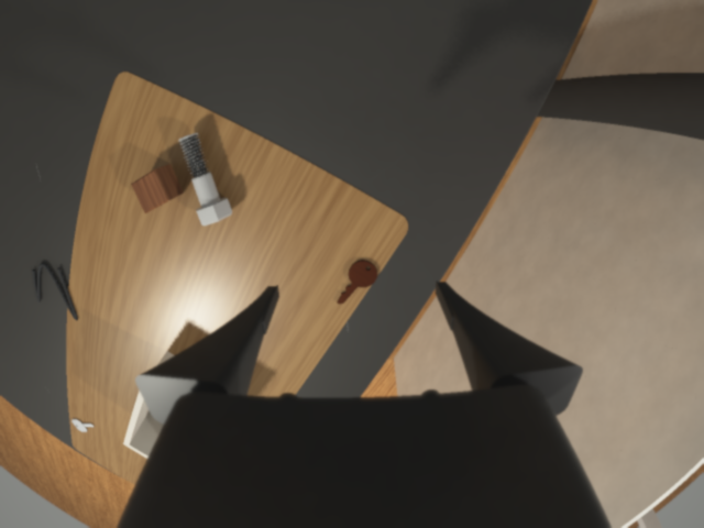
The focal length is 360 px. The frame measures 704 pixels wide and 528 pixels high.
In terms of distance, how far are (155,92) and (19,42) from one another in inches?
8.16

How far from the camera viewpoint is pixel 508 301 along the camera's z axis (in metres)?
0.747

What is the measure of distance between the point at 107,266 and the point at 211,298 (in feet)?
0.386

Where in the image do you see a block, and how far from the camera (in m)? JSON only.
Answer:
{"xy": [156, 188], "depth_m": 0.234}

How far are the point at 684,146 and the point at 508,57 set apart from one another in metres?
0.458

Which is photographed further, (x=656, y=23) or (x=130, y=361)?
(x=656, y=23)

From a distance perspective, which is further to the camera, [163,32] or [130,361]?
[130,361]

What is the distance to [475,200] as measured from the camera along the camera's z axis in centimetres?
25.9

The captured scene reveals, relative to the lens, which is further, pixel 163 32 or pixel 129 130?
pixel 129 130

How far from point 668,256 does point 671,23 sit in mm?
553

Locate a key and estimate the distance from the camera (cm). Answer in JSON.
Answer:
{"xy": [359, 278], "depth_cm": 28.4}

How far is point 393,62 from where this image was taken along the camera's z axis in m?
0.221

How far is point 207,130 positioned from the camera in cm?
24.2

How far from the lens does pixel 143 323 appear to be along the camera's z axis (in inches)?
12.46

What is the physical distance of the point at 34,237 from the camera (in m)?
0.283

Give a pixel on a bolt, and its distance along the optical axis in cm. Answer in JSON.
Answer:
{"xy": [204, 184], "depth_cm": 24.0}

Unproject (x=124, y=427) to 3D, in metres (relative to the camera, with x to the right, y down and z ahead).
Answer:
(-0.318, 0.229, 0.393)

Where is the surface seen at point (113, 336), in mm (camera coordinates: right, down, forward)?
(-261, 79, 326)

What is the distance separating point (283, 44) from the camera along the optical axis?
0.713 ft

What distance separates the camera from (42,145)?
0.798ft
